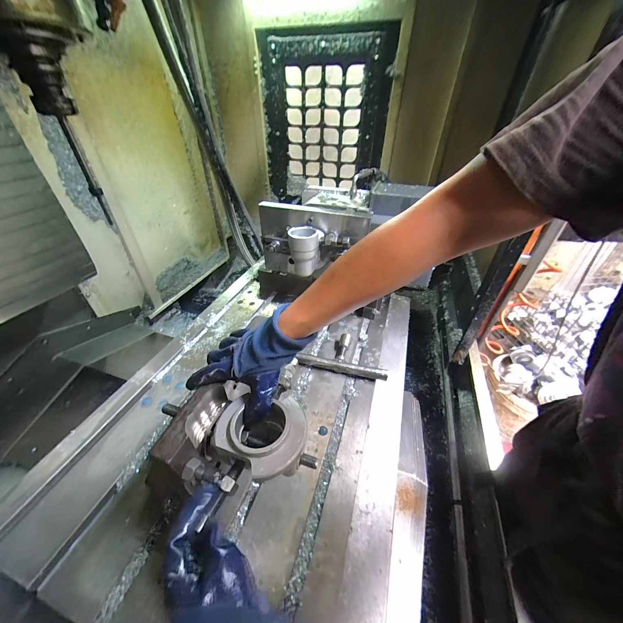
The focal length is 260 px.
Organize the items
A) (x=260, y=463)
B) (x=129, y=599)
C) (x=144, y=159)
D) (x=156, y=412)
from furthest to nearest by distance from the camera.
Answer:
(x=144, y=159) > (x=156, y=412) > (x=129, y=599) > (x=260, y=463)

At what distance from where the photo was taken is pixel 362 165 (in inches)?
53.62

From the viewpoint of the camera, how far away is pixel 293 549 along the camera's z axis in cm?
38.0

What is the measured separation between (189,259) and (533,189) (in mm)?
1533

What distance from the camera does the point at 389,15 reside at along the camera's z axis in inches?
36.47

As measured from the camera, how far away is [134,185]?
1.111m

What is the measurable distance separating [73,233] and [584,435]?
4.060 feet

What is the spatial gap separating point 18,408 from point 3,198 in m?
0.673

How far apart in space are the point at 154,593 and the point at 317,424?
317mm

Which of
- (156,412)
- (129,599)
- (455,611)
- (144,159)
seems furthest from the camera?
(144,159)

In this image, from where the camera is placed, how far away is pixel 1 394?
841mm

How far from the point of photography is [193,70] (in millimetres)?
901

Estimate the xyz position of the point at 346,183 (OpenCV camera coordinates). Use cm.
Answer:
(18.3, -67.2, 137.8)

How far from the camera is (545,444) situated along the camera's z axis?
412 mm

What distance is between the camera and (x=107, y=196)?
3.353 feet

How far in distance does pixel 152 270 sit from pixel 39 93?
1.002m

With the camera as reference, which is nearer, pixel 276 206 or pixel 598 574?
pixel 598 574

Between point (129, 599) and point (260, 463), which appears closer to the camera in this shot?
point (260, 463)

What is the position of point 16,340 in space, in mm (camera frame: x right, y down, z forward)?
(-960, 94, 852)

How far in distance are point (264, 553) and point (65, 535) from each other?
300 millimetres

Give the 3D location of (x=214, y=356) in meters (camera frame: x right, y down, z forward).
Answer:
(-0.141, 0.065, 0.379)

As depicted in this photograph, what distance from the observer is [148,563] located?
1.192ft

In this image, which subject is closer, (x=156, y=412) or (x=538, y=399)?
(x=156, y=412)
